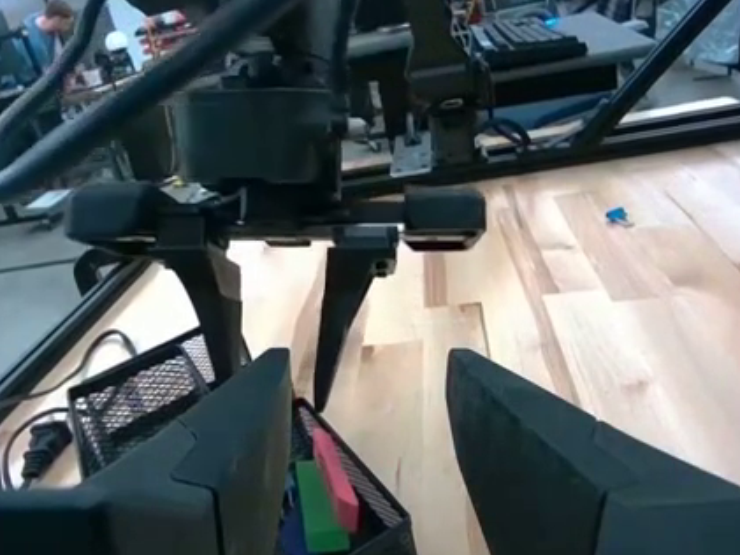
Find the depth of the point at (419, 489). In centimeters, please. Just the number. 30
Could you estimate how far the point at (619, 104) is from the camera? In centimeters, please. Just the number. 69
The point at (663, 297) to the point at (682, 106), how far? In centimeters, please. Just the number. 46
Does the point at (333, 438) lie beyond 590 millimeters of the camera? no
